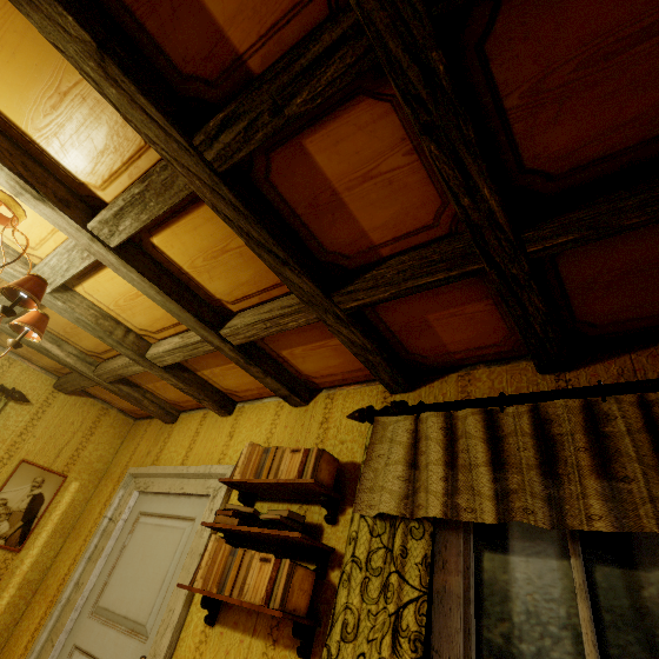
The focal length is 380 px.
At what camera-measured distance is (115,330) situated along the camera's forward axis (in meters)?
2.63

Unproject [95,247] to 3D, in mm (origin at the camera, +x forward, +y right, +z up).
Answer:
(1869, -1154, 409)

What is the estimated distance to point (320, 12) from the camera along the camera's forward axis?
1017 millimetres

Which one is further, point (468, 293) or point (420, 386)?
point (420, 386)

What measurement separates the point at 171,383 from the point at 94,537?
1.53m

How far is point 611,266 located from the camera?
4.75ft

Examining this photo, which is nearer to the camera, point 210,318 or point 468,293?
point 468,293

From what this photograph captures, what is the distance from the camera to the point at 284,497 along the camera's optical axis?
2351 mm

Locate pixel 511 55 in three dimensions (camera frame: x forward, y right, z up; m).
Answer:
(1.00, 0.50, 0.76)

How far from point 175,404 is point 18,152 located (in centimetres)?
255

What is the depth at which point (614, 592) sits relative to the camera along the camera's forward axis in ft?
4.40

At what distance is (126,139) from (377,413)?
5.73 feet

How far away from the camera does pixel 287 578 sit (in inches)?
70.1

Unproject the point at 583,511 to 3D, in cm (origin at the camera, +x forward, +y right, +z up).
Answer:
(131, 87, -62)

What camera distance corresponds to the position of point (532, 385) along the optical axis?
1.88 m

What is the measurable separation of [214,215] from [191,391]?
69.6 inches

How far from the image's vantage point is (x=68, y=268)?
2.09 m

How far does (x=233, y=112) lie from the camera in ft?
3.89

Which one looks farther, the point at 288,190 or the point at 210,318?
the point at 210,318

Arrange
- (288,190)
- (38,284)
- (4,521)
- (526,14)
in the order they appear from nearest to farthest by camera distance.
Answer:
1. (526,14)
2. (288,190)
3. (38,284)
4. (4,521)

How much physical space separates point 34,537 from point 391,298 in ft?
12.7

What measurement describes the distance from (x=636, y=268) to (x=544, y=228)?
0.50 metres

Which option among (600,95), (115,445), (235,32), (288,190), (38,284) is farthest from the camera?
(115,445)
